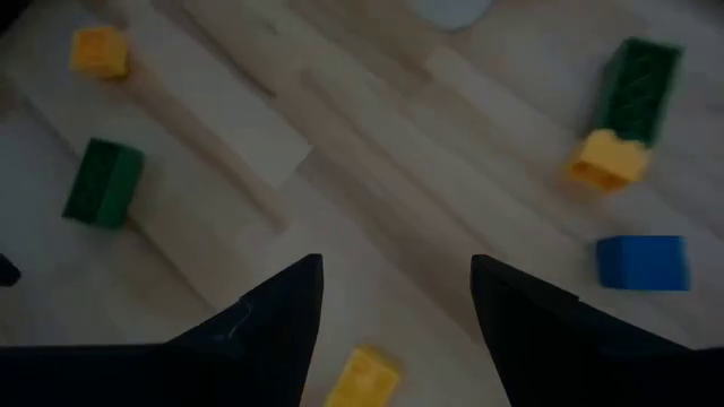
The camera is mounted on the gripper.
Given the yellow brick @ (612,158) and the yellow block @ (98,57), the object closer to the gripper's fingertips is the yellow brick.
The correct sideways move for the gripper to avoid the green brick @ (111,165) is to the right.
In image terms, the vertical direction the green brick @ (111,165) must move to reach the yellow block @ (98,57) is up.
